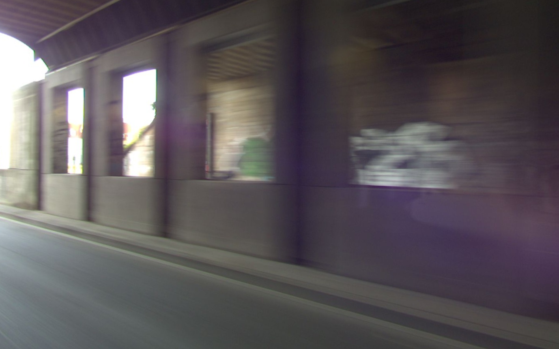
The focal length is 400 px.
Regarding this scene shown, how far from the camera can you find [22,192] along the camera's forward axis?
40.5 feet

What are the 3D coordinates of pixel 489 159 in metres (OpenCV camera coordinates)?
(4.99, -0.36, 9.74)

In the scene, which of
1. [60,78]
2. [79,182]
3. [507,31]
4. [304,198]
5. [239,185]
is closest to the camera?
[507,31]

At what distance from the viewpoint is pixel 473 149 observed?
32.7 ft

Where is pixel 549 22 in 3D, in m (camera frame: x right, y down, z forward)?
(2.43, -1.34, 3.65)

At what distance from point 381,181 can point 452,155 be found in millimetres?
6215

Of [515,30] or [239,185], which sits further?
[239,185]

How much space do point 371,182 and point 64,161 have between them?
955cm

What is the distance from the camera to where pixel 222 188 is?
6.46m

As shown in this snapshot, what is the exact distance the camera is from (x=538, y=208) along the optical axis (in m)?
3.73

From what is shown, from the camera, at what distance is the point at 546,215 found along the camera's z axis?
3.70 metres

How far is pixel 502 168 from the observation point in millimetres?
9582

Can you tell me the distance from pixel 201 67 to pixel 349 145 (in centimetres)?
334

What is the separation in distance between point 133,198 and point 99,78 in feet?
9.79

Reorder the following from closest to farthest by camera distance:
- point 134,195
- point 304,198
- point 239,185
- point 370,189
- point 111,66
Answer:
point 370,189, point 304,198, point 239,185, point 134,195, point 111,66

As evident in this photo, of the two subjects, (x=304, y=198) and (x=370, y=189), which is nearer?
(x=370, y=189)

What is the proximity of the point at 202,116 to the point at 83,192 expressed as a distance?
4.51 meters

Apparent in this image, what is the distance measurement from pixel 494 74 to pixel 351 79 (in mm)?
6365

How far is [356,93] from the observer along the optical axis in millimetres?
4982

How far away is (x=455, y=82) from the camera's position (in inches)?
399

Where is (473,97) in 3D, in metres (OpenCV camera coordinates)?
(4.72, -1.82, 9.87)

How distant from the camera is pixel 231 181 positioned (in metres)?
6.33

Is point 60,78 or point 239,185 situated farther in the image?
point 60,78
